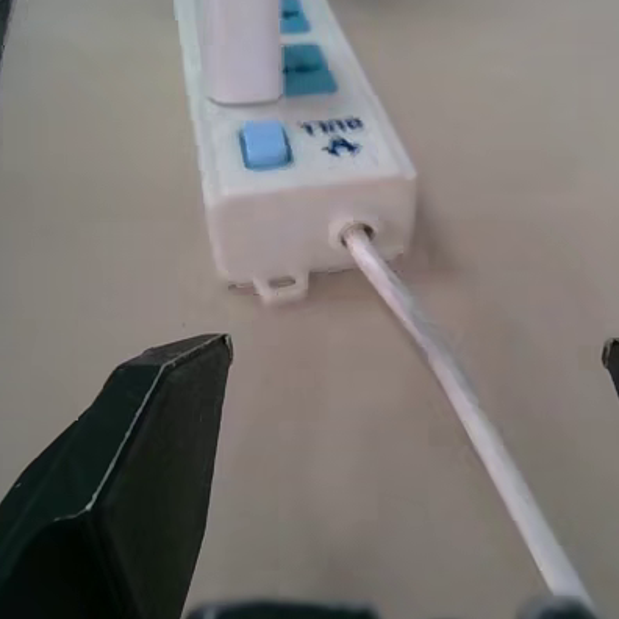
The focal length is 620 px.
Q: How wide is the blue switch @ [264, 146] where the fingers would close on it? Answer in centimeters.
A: I'd estimate 1.3 cm.
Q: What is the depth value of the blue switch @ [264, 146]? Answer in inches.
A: Looks like 6.7 in.
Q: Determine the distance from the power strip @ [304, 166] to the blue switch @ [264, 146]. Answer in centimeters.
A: Around 1.2 cm, point to point.
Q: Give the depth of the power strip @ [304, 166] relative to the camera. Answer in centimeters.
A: The power strip @ [304, 166] sits about 17.1 cm away.
